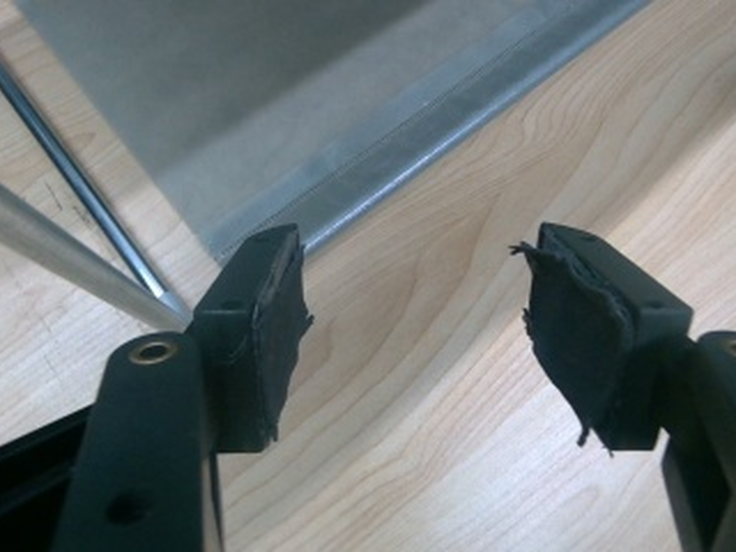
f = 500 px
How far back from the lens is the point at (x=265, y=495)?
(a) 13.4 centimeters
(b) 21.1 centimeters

b

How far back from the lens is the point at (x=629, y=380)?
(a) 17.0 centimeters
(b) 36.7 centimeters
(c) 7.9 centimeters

c

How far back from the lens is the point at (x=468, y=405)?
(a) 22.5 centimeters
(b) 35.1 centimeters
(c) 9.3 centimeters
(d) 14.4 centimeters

a

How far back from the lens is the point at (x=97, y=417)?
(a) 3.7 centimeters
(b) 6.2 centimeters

b

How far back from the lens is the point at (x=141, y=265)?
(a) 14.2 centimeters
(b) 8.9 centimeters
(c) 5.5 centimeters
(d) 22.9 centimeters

d

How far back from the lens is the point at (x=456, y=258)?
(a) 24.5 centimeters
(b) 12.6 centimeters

a

